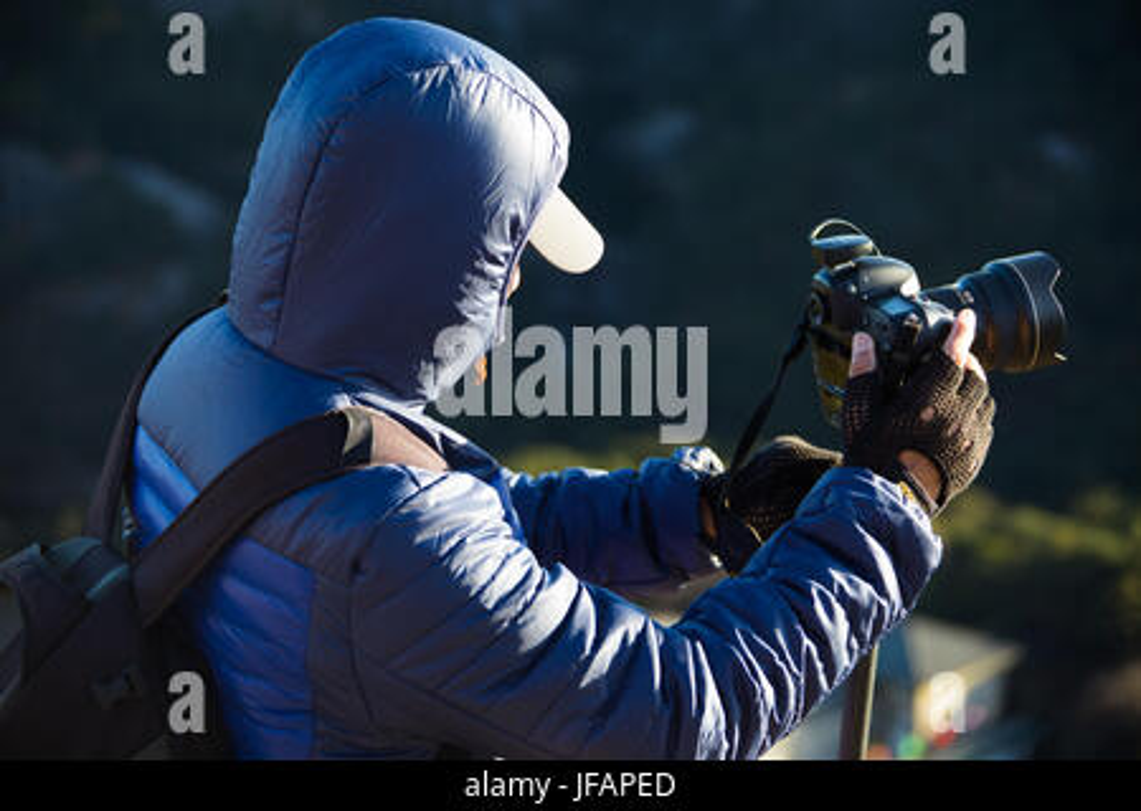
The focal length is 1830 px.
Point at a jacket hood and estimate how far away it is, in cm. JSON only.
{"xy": [391, 206], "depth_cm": 145.4}
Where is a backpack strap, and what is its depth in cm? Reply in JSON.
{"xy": [242, 485], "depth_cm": 141.1}
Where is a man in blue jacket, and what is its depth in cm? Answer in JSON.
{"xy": [488, 538], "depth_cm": 142.3}
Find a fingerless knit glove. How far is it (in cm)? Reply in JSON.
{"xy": [921, 427], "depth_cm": 158.6}
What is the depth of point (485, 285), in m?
1.527
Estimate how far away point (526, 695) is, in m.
1.398
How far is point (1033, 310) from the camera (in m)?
1.794
